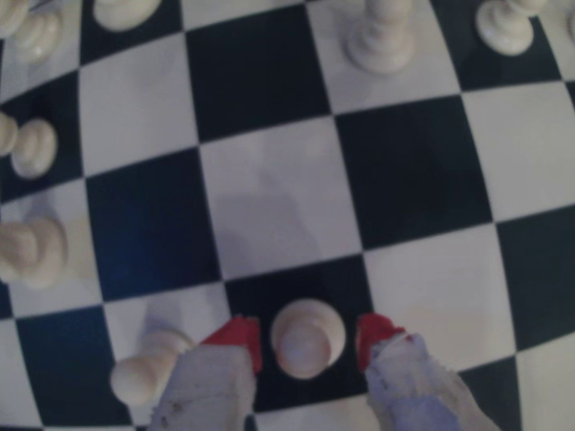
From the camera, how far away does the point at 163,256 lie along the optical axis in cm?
12.9

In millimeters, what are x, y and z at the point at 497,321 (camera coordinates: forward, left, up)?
(121, -57, -29)

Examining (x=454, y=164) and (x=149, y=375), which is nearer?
(x=149, y=375)

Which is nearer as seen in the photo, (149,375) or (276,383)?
(149,375)

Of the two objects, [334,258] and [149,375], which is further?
[334,258]

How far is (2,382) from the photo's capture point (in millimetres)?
129

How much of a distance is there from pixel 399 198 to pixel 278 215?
0.032 meters

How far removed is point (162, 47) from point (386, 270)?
91 millimetres

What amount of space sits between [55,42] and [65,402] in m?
0.117

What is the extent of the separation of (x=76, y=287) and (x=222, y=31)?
86mm

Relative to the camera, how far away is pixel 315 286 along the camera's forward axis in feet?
0.412

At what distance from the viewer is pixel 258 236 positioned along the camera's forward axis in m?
0.128

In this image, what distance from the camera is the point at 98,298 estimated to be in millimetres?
130

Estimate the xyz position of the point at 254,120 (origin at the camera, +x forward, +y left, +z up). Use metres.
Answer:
(0.131, 0.009, 0.026)

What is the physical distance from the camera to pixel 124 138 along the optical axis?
134 mm

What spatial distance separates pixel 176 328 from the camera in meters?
0.127

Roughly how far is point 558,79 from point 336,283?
0.093m

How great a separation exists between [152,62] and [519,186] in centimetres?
11.1

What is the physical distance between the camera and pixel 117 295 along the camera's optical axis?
0.129m

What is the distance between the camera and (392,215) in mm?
126

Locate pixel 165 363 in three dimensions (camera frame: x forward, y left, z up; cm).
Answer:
(11.1, 3.0, -3.5)
